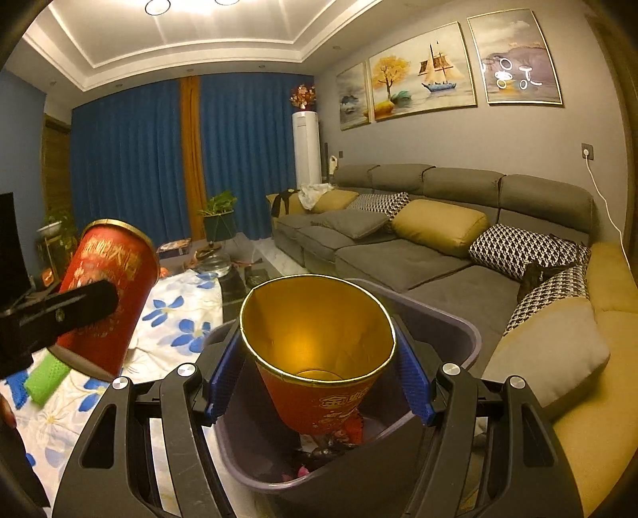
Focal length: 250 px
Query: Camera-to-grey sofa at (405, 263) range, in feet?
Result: 4.0 ft.
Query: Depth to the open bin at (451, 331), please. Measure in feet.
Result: 0.7 ft.
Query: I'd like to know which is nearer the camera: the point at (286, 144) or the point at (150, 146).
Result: The point at (150, 146).
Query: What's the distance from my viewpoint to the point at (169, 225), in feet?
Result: 8.9 ft.
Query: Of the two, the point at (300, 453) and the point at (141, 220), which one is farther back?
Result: The point at (141, 220).
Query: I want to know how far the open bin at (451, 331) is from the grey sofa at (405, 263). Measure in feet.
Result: 3.5 ft.
